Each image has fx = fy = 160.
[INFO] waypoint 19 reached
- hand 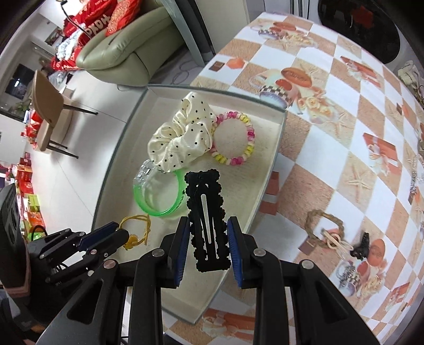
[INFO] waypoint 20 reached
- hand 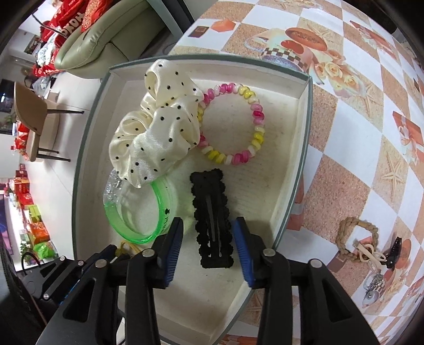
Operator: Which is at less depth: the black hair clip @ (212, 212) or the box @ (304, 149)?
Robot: The box.
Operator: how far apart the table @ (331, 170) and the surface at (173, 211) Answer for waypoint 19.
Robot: 0.211 metres.
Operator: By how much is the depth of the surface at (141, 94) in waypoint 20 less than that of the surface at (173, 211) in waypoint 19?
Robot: 0.040 metres.
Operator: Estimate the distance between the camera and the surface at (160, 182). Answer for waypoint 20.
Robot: 0.131 metres.
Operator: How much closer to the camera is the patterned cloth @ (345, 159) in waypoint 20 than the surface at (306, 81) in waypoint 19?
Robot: 0.080 metres.
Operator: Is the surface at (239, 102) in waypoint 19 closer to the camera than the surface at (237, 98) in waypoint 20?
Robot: No.
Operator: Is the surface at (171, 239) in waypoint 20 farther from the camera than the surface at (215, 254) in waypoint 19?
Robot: No.
